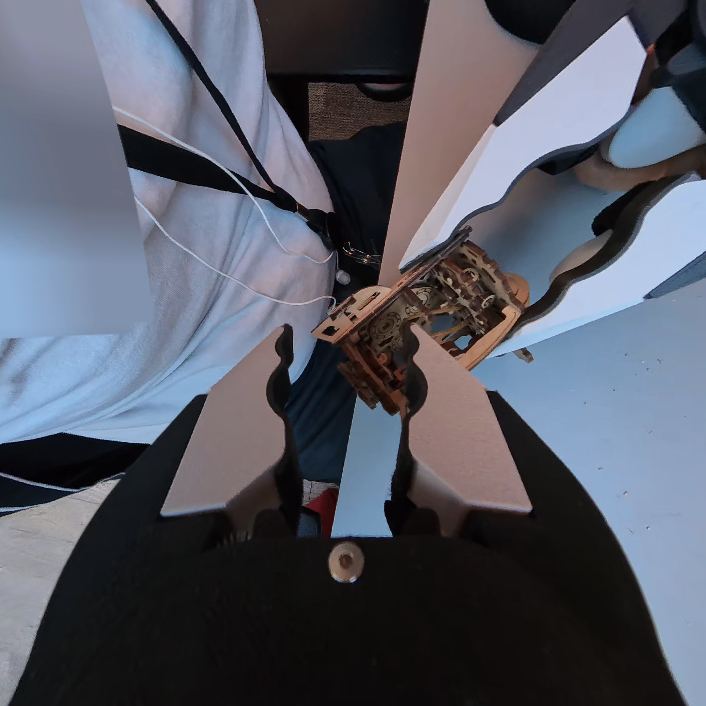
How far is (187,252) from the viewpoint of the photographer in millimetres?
184

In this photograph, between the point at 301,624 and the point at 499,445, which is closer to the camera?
the point at 301,624

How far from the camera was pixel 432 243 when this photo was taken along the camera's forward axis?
13.2cm

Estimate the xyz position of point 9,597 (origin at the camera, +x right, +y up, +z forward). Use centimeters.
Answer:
(-129.5, -92.3, 112.2)

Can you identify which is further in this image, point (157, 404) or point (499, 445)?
point (157, 404)

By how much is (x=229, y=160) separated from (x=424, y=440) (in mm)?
207

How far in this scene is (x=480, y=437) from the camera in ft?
0.25

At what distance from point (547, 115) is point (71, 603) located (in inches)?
6.94

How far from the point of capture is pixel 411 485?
2.84 inches

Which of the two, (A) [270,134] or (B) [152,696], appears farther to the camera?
(A) [270,134]

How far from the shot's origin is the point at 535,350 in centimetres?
19.9

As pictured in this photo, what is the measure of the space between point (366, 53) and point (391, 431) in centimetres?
36.0

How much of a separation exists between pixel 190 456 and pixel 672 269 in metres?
0.17

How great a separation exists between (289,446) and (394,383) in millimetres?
89

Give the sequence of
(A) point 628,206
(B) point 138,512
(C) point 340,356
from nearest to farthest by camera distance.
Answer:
(B) point 138,512 → (A) point 628,206 → (C) point 340,356

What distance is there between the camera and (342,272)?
1.002 feet

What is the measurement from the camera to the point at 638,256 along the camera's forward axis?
0.368 feet

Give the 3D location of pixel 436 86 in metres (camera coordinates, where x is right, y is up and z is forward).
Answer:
(0.054, 0.173, 0.197)

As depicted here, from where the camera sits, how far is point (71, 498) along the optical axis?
1.07m

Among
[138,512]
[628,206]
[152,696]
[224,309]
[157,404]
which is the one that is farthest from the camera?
[157,404]

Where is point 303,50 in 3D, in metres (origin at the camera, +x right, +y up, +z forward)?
(-0.051, 0.306, 0.306)

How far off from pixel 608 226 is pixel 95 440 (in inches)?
19.92

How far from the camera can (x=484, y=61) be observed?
0.632ft
